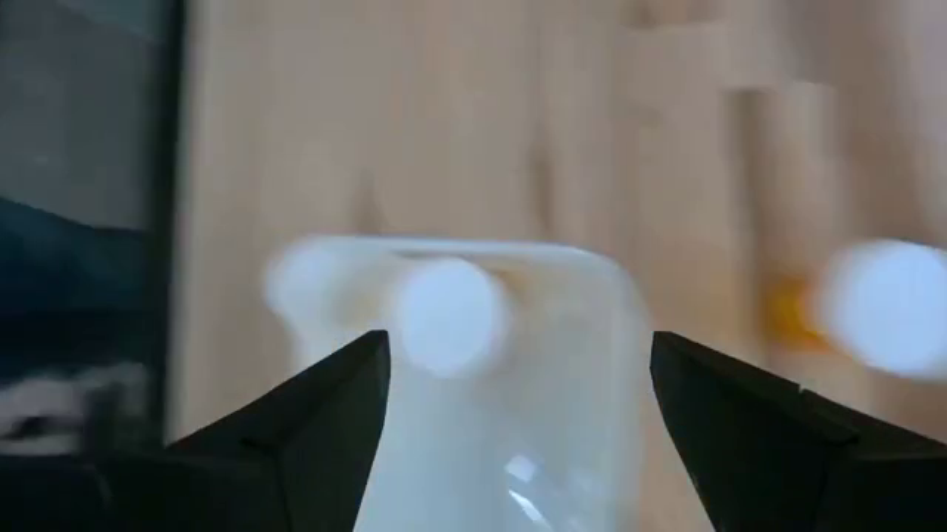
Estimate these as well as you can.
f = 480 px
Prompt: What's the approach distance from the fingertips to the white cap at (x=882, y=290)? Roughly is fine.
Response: 5 cm

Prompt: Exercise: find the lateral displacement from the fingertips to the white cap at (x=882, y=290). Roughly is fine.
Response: right by 13 cm

